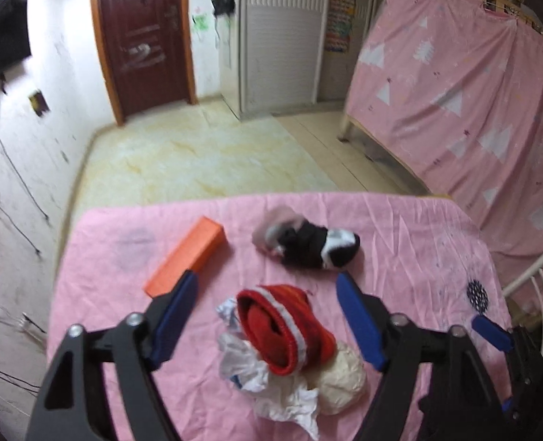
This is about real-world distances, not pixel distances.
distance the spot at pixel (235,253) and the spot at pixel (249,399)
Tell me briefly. 0.14 m or so.
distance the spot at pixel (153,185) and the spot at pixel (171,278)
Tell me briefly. 1.38 m or so.
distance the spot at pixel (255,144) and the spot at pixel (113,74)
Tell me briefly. 1.63 m or so.
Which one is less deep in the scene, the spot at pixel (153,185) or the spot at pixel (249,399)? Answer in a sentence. The spot at pixel (249,399) is nearer.
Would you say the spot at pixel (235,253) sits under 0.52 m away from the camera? Yes
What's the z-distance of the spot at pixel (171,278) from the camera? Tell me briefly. Somewhere near 0.17 m.
